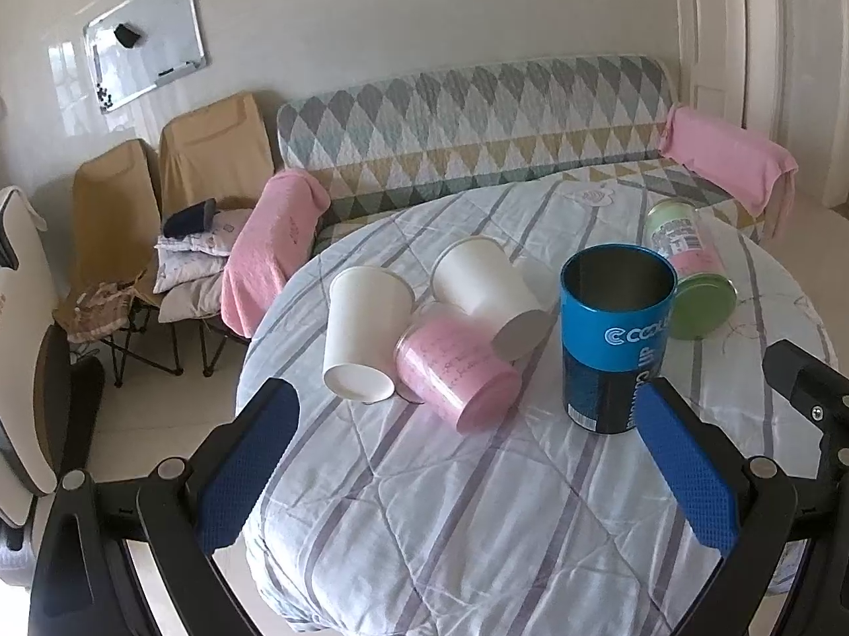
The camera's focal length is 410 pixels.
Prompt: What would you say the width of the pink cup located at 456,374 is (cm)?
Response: ~8.5cm.

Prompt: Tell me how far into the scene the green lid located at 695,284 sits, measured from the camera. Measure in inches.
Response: ~10.5in.

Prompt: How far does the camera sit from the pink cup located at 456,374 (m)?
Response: ~0.237m.

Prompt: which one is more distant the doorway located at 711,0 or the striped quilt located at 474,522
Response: The doorway.

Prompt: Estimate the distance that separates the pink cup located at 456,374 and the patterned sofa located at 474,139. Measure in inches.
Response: ~48.9in.

